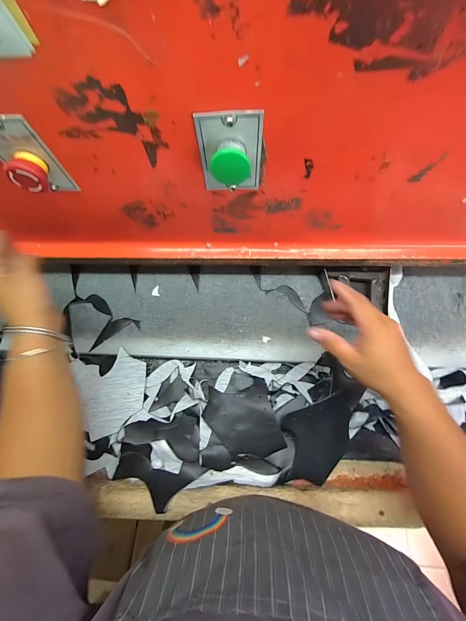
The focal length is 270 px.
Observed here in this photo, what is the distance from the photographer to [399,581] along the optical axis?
206 mm

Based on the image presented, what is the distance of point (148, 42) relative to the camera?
185 millimetres

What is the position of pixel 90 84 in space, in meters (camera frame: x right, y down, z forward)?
(-0.111, -0.177, 0.210)

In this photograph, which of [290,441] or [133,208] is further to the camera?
[290,441]

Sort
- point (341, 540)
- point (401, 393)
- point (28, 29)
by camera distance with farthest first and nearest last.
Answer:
point (401, 393), point (341, 540), point (28, 29)

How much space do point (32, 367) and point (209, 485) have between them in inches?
11.30

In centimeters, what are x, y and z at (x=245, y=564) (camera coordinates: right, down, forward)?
(0.9, 19.2, 20.4)

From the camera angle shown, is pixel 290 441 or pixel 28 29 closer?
pixel 28 29

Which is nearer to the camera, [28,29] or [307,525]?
[28,29]

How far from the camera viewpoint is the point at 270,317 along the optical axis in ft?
1.55

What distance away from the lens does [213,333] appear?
466 millimetres

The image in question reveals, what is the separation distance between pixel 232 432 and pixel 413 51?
45.9 centimetres

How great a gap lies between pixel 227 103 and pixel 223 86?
13mm

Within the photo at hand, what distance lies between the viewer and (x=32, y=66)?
201 millimetres

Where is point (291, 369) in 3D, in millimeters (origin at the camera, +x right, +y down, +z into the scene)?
(101, 101, 463)

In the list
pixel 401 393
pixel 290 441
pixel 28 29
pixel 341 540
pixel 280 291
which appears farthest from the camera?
pixel 280 291

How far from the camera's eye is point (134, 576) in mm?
210

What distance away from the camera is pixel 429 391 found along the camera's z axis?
29.9 cm

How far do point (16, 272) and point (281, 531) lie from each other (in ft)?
1.30

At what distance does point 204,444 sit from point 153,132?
16.28 inches

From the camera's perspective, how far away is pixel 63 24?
177 mm

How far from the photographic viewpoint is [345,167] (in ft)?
0.93

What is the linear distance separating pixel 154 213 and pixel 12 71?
178 mm
